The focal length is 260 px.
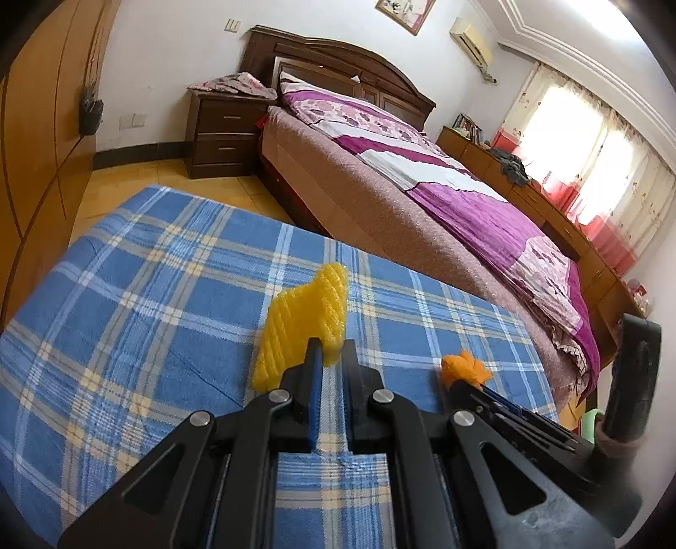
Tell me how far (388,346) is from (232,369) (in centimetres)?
12.3

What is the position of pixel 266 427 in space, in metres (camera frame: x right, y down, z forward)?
(-0.019, 0.040, 0.061)

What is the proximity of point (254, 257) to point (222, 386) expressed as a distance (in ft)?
0.387

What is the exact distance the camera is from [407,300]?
25.8cm

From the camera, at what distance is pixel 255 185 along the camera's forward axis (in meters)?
1.426

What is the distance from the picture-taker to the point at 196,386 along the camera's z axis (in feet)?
0.418

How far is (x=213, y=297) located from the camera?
175mm

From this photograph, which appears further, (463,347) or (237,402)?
(463,347)

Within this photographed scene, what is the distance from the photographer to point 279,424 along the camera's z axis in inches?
2.66

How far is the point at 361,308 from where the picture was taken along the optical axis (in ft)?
0.740

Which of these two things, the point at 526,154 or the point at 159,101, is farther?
the point at 526,154

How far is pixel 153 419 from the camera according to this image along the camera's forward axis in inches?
3.99

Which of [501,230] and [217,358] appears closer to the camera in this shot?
[217,358]

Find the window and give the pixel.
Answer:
[592, 139]

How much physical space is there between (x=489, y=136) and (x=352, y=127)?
253.1cm

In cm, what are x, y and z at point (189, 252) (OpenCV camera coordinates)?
(-12.2, -2.3, 19.3)

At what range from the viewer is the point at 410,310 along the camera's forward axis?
0.248 metres

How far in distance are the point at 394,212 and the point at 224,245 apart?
66.9 centimetres
